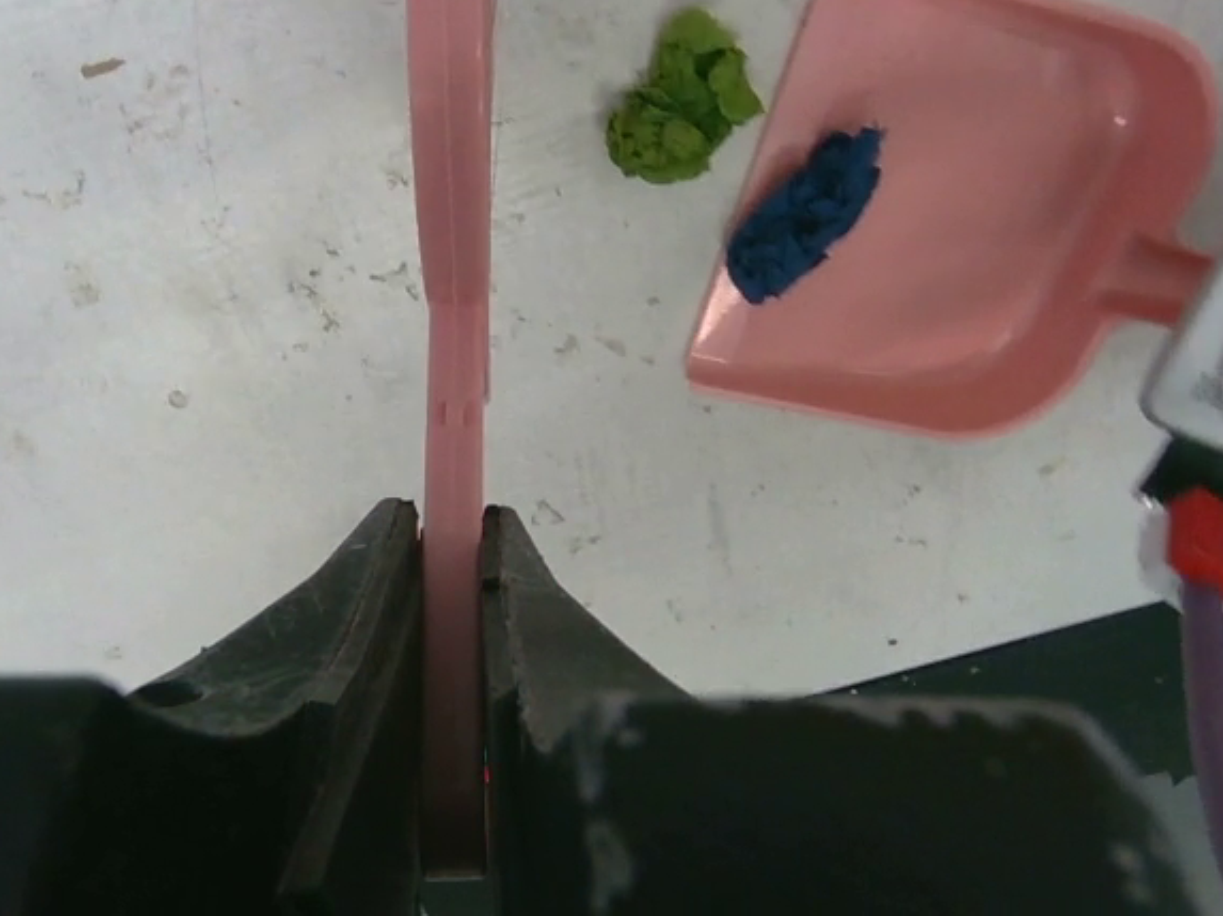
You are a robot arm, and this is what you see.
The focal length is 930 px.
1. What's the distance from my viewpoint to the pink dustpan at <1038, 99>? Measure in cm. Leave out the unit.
28.9
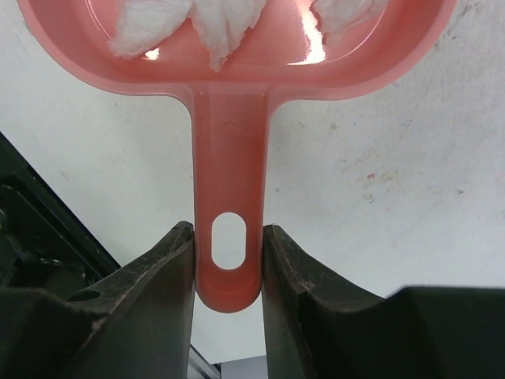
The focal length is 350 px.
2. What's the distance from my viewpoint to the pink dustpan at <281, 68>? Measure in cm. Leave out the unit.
13.8
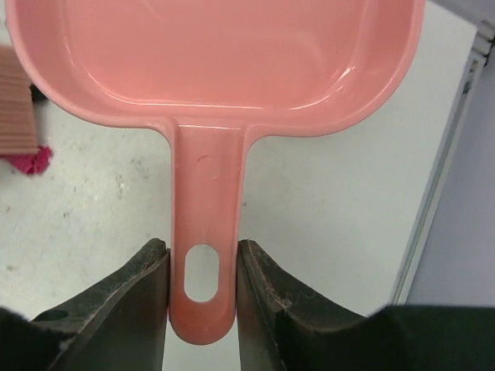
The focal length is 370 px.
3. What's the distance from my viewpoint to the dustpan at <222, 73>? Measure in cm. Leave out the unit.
14.1
